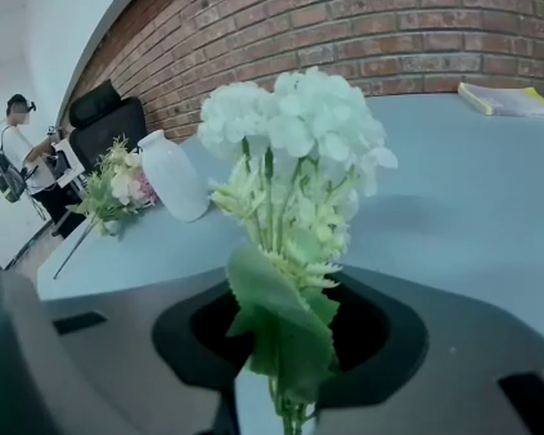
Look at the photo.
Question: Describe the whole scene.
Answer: A gripper holds a bunch of white artificial-looking flowers with green leaves above a pale table. A white vase and a second bunch of flowers lie on the table to the left, near a black office chair. Behind them are a brick wall and a person wearing a cap and a backpack.

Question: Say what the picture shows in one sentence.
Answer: A wide-angle view from a gripper shows white flowers held up close, with a vase and more flowers lying on a pale table in front of a curved-looking wall.

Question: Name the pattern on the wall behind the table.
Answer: Rows of reddish-brown bricks

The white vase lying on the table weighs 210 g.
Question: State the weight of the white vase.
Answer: 210 g

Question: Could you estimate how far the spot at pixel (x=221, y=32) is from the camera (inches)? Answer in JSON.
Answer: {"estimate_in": 18.7}

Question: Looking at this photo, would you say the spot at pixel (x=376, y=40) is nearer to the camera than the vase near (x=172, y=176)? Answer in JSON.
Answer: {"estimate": false}

